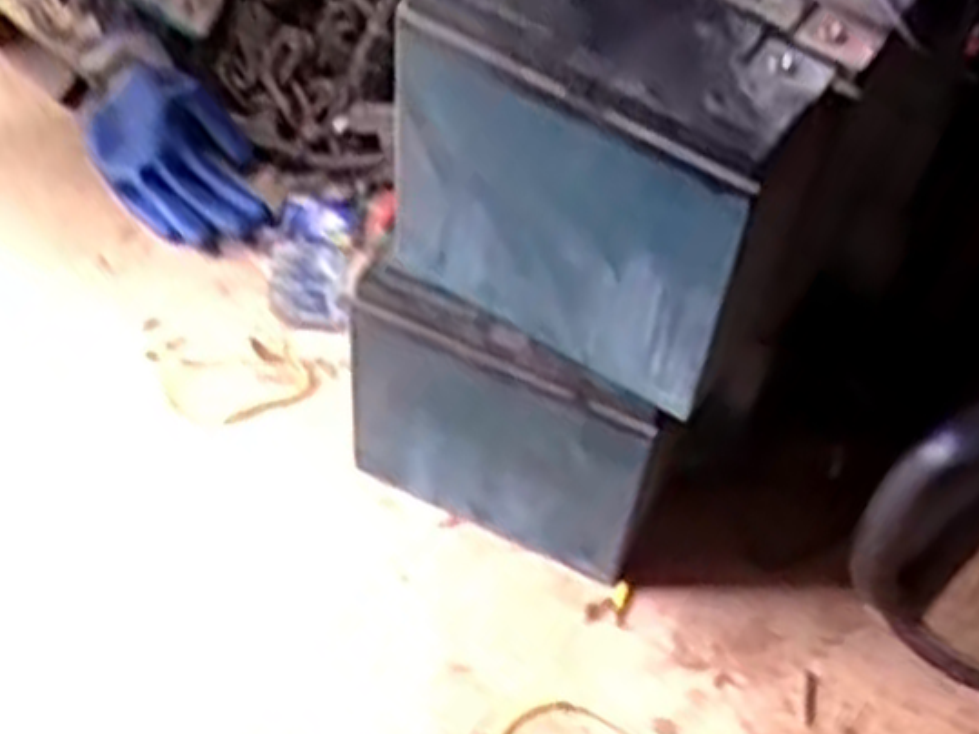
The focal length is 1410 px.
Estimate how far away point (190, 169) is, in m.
0.974
